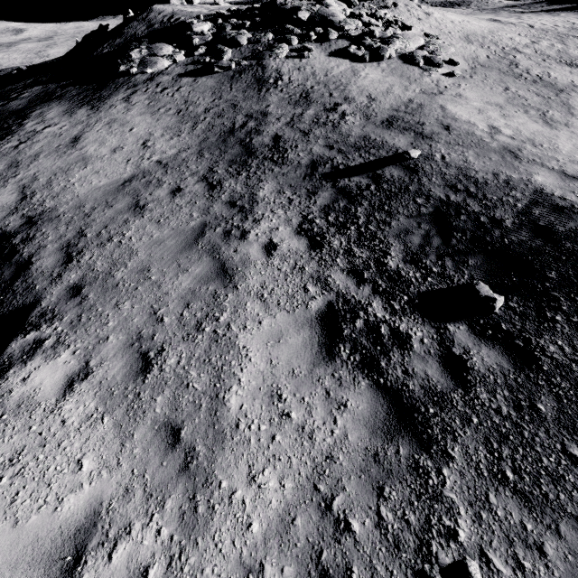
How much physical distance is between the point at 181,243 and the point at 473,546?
6.91m

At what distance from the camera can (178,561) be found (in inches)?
115

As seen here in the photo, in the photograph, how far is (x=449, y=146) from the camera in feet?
29.3

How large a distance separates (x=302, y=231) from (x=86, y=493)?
5740 millimetres

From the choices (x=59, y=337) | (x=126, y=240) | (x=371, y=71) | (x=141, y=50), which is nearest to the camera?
(x=59, y=337)

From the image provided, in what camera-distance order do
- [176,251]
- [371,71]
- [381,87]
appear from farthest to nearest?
1. [371,71]
2. [381,87]
3. [176,251]

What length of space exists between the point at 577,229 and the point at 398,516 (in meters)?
6.51

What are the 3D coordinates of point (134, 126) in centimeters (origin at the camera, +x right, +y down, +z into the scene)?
(-618, -646, 1152)

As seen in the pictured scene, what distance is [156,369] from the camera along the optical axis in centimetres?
450

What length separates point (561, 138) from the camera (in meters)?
9.59

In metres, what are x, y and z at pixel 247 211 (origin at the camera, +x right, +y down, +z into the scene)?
(-1.06, -2.00, 7.48)

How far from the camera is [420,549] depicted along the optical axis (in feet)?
9.34

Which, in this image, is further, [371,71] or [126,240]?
[371,71]

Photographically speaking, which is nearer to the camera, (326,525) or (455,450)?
(326,525)

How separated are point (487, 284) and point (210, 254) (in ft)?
18.5

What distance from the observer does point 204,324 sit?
198 inches

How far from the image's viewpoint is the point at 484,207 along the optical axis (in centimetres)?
695

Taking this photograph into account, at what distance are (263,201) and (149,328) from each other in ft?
14.4

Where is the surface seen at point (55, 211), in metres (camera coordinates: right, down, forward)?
(-6.73, -2.23, 8.34)

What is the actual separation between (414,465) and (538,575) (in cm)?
123

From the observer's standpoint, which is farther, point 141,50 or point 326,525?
point 141,50

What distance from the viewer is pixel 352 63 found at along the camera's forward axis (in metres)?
14.5

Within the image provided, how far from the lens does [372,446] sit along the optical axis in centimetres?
358
